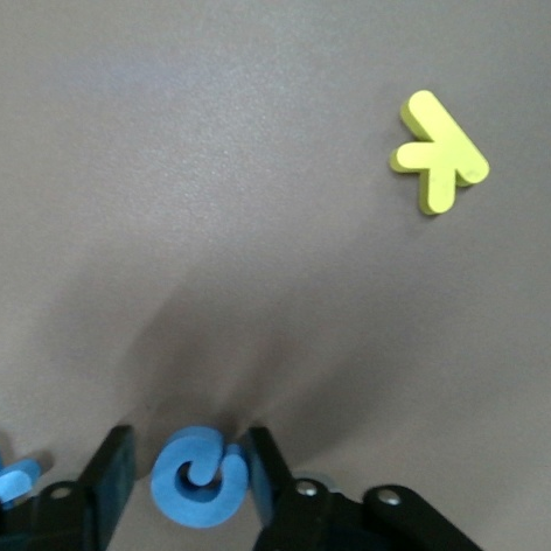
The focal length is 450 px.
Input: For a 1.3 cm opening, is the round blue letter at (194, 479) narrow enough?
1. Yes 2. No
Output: 2. No
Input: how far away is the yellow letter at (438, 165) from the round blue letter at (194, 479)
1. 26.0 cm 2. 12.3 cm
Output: 2. 12.3 cm
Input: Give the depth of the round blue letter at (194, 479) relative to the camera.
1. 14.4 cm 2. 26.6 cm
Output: 1. 14.4 cm
